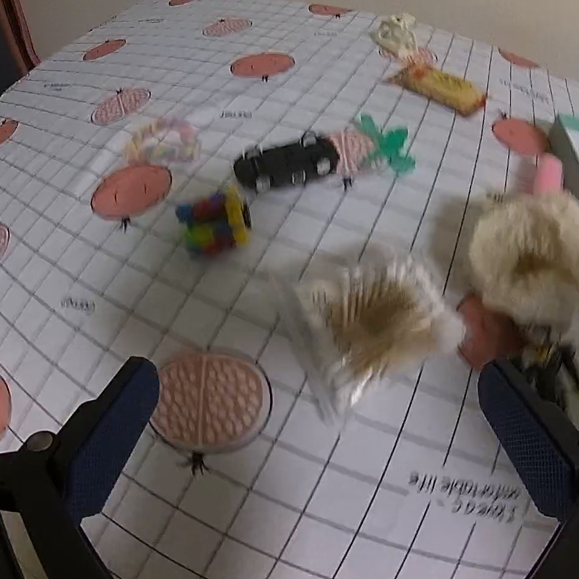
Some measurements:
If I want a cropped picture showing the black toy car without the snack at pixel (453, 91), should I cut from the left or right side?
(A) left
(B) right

B

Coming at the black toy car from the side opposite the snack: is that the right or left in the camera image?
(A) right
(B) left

B

